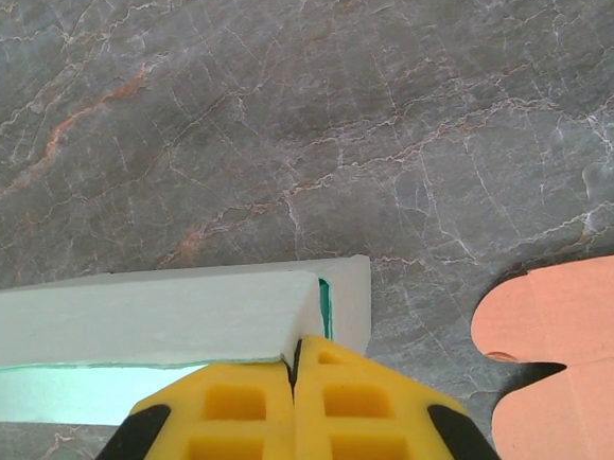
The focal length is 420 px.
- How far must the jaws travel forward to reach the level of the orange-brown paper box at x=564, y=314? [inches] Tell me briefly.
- Roughly 2.6 inches ahead of the tips.
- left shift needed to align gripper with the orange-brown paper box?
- No
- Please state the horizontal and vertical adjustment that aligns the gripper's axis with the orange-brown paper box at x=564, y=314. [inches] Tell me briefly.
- It's 4.4 inches to the right and 1.8 inches down.
